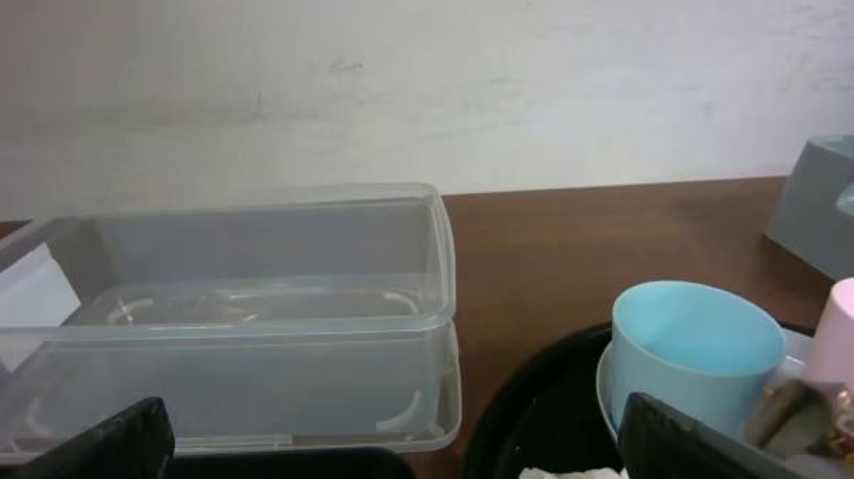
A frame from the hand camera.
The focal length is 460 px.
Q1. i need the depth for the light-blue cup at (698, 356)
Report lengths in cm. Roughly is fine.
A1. 27 centimetres.

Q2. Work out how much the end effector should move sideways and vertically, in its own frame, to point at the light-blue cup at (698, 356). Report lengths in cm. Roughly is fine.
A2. Right by 18 centimetres, down by 10 centimetres.

